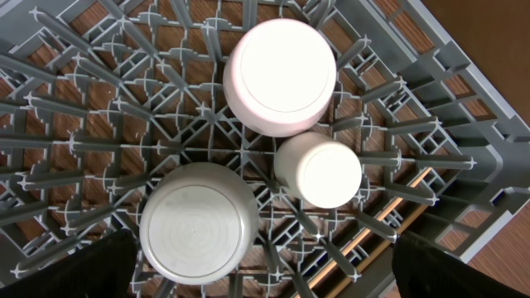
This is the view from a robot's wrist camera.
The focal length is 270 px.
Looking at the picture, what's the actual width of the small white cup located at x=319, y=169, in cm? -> 5.6 cm
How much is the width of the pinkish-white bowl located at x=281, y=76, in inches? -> 3.9 in
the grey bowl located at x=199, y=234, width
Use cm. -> 10.0 cm
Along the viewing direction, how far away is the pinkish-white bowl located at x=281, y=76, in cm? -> 24.3 cm
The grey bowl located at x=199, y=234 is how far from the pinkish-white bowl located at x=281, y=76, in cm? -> 15.8 cm
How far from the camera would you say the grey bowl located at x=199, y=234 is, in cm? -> 23.5 cm
